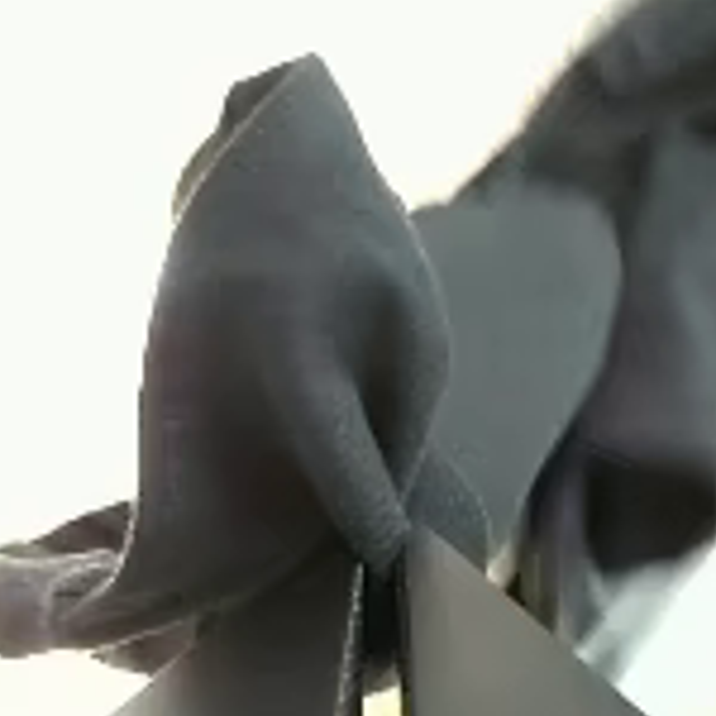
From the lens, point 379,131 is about 67 cm away.
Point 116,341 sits 56 cm from the camera.
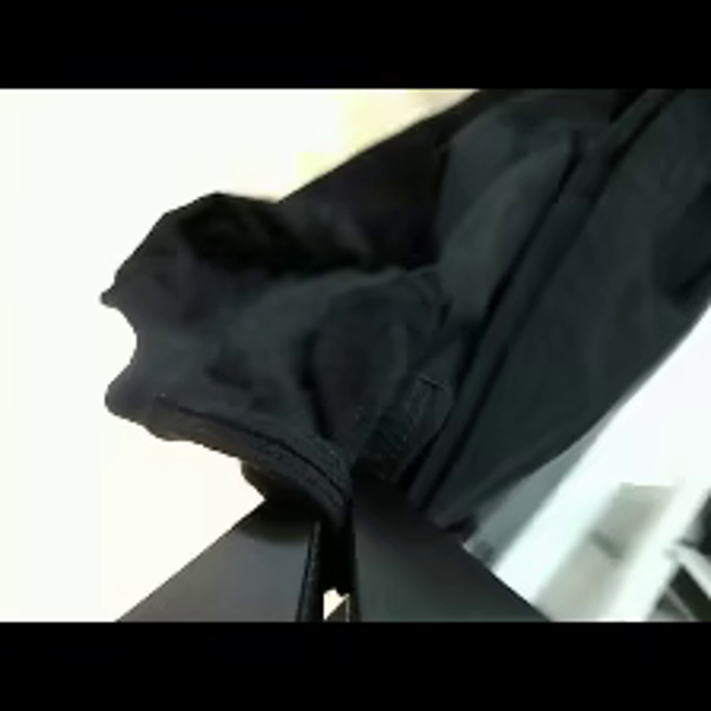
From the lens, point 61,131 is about 61 cm away.
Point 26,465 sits 52 cm from the camera.
